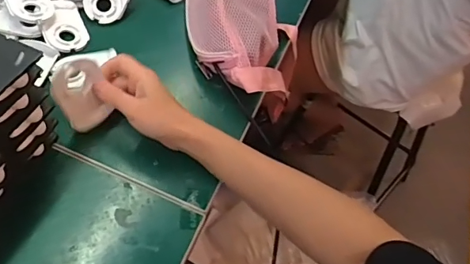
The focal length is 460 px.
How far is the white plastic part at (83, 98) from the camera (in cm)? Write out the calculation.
Edges: (82, 54), (82, 132)
True span ≈ 8.5 cm
Span in pixels = 132 - 54 = 78 px
Depth = focal length · true span / span in pixels = 460 · 8.5 / 78 = 50.1 cm
